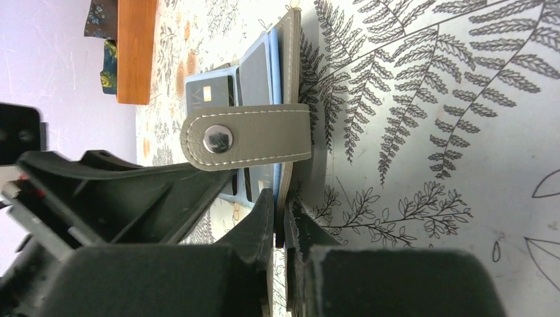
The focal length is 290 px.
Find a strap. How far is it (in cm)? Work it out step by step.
Location: (265, 135)
Opposite edges: (180, 140), (309, 134)
Size in the image = sqrt((309 - 180)^2 + (140 - 134)^2) = 129 px
Actual size: about 5.0 cm
Depth = focal length * actual size / size in the image = 290 * 5.0 / 129 = 11.2 cm
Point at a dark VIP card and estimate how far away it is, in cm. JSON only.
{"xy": [209, 92], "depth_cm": 20.2}
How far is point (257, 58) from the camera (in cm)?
13.9
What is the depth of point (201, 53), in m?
0.26
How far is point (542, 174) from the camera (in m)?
0.07
